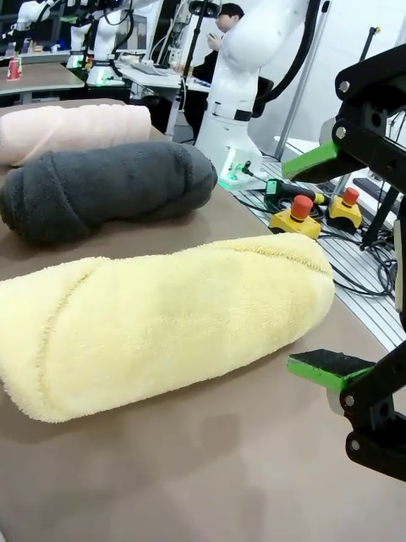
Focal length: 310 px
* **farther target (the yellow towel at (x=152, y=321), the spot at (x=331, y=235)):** spot at (x=331, y=235)
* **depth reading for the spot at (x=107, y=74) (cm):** 139
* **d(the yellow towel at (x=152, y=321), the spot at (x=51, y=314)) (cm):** 5
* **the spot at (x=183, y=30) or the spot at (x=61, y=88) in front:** spot at (x=61, y=88)
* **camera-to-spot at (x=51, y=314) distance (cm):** 12
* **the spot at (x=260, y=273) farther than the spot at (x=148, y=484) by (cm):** 4
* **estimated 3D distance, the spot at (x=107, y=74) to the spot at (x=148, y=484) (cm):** 182
